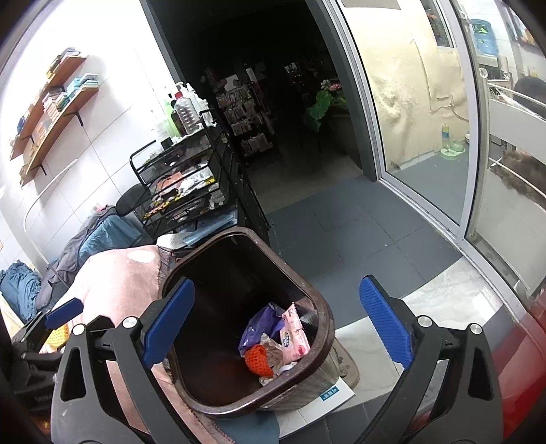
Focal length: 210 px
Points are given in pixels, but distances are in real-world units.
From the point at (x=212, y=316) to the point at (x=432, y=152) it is 189 centimetres.
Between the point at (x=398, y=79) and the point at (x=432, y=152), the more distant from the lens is the point at (x=432, y=152).
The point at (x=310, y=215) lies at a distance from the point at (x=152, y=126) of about 113 centimetres.
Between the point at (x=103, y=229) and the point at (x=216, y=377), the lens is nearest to the point at (x=216, y=377).
